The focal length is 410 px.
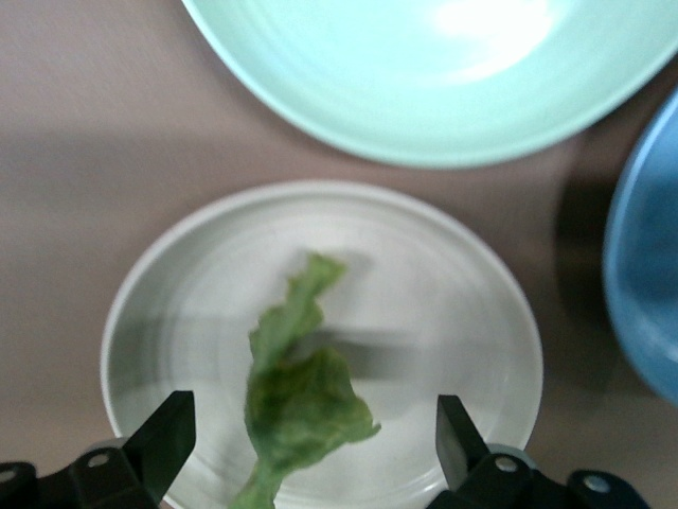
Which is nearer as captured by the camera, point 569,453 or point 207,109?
point 207,109

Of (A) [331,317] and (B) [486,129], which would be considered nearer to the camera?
(B) [486,129]

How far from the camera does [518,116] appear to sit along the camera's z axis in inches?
5.99

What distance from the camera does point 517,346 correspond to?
0.177 m

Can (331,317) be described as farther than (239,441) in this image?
No

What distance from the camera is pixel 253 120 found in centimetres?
16.8

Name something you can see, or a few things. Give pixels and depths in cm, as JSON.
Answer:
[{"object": "wrinkly green lettuce", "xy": [297, 392], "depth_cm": 17.0}, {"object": "beige plate", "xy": [445, 308], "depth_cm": 18.5}]

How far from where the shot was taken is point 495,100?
0.507ft

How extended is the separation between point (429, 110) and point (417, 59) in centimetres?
2.0

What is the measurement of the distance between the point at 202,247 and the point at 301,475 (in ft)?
0.443

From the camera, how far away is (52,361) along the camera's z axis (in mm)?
204

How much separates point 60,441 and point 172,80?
0.650 ft

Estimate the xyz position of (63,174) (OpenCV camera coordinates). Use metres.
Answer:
(-0.120, -0.036, 0.175)

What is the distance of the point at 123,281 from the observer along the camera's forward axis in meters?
0.191

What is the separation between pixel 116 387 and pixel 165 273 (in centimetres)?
5.9

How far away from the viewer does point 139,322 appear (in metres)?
0.180

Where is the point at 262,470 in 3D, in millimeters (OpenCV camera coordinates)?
(-34, 89, 172)

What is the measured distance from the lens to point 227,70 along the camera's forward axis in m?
0.162
